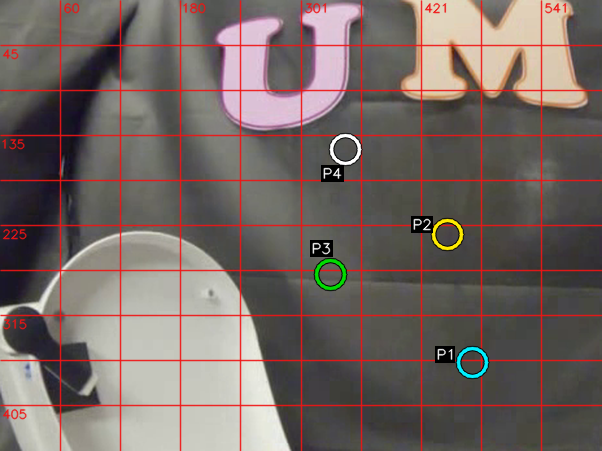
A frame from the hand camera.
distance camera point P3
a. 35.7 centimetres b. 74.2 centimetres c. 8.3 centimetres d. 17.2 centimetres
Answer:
b
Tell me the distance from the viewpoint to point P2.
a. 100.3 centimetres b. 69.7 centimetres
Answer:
b
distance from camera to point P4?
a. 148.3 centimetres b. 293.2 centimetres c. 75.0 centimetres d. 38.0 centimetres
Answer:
c
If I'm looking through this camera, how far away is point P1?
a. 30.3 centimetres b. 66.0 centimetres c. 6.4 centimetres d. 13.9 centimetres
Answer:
b
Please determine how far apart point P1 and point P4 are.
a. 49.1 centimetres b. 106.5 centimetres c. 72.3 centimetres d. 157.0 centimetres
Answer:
a
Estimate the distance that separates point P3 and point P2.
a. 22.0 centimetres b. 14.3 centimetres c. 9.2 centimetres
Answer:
a
